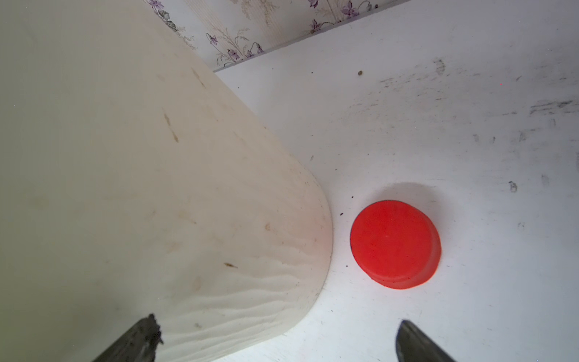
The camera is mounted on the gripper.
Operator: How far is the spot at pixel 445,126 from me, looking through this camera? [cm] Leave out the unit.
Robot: 24.4
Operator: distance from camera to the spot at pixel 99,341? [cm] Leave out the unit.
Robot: 8.1
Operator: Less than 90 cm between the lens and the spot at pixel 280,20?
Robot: yes
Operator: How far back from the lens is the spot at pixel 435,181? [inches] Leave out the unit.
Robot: 9.2
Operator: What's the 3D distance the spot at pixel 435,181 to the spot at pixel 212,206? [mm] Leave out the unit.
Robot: 205
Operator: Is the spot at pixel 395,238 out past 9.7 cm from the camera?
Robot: yes
